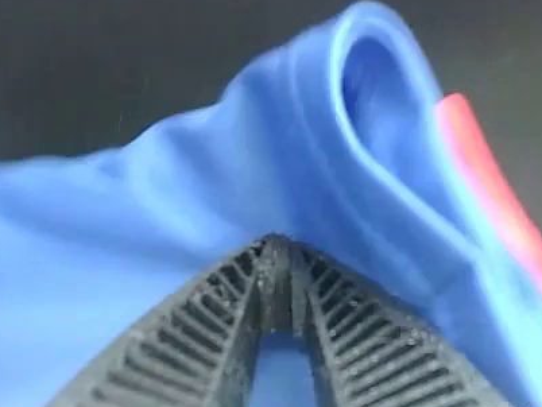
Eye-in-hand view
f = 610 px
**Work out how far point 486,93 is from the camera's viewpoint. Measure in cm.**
23 cm from the camera.

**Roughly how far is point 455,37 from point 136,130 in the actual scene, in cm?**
That's roughly 13 cm.

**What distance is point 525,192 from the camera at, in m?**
Roughly 0.22 m.

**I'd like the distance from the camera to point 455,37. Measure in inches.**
9 in or so.

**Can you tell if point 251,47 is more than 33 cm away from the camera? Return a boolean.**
False

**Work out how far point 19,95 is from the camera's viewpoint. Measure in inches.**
Estimated at 8 in.

